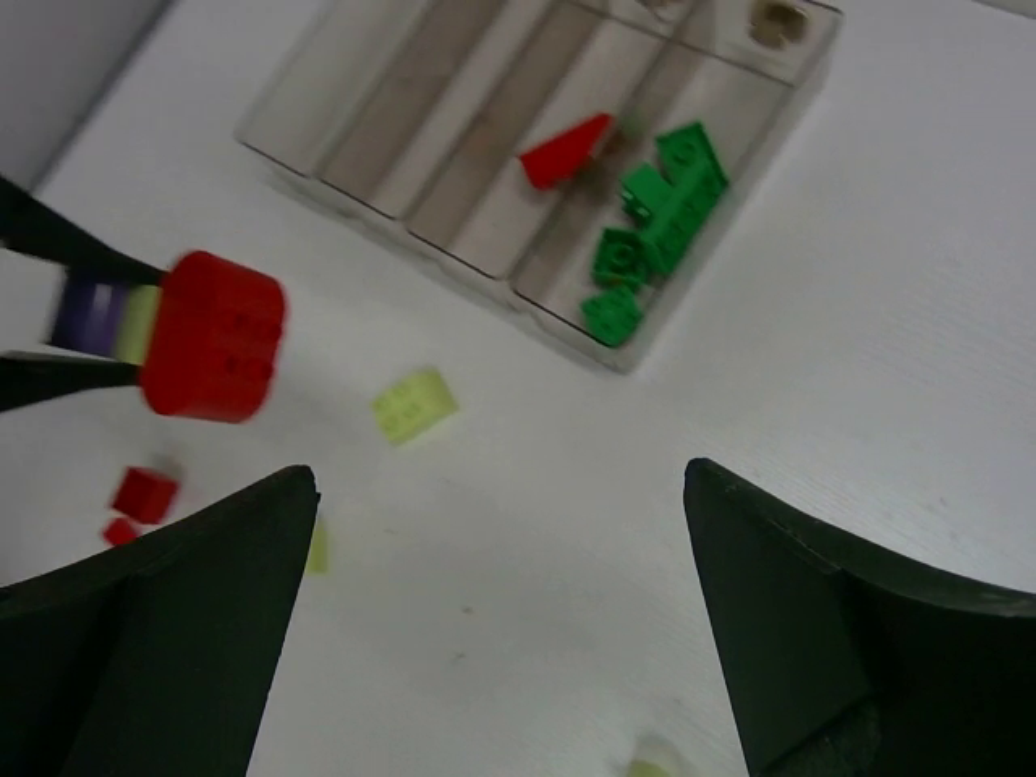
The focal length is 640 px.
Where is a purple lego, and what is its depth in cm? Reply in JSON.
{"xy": [88, 316], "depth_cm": 24.8}
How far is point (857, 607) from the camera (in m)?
0.074
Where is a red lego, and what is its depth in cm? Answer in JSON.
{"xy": [211, 365], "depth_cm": 22.9}
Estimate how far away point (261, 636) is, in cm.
11.7
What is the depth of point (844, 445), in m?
0.355
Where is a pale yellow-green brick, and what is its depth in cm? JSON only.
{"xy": [418, 400], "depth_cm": 40.4}
